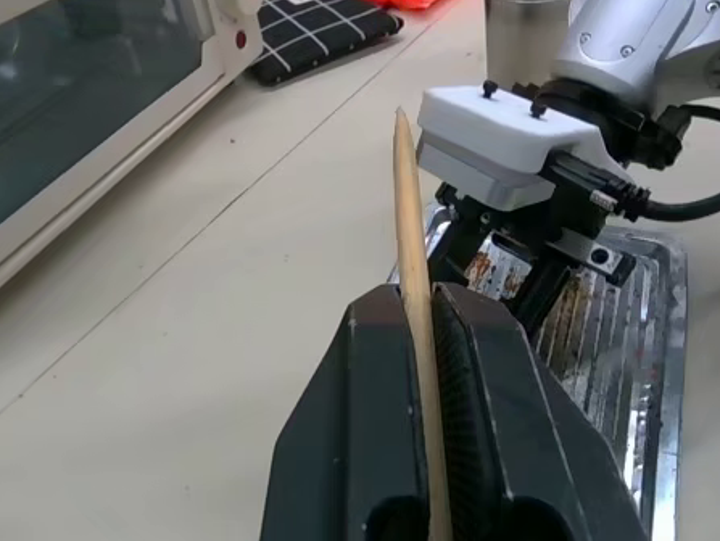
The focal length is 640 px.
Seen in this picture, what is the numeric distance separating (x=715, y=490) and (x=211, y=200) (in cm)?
31.7

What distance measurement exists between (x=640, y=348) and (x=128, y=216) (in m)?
0.309

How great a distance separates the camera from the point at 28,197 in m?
0.337

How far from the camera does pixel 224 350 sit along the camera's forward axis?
12.44 inches

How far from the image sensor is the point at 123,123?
1.258ft

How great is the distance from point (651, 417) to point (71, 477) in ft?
0.798

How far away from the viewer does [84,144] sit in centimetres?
36.2

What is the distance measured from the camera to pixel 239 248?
0.373 metres

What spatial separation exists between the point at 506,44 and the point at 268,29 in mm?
219

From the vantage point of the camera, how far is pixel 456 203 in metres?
0.254

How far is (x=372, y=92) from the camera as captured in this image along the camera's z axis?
0.490 m

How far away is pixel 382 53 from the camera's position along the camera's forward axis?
0.535m

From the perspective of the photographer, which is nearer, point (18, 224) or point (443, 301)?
point (443, 301)

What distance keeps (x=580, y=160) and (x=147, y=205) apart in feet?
0.965

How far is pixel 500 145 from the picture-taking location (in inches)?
7.94

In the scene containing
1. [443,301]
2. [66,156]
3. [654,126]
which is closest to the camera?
[443,301]

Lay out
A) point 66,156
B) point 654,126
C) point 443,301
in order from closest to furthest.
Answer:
point 443,301
point 654,126
point 66,156

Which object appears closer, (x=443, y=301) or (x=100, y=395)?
(x=443, y=301)

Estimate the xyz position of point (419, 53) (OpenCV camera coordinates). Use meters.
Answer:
(0.049, -0.181, 0.528)

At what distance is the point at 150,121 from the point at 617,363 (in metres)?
0.307

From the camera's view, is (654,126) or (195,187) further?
(195,187)

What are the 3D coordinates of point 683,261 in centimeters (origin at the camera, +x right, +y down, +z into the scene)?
(16.1, -0.4, 31.2)

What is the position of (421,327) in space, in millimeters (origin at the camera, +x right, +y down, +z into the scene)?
(9, 8, 91)
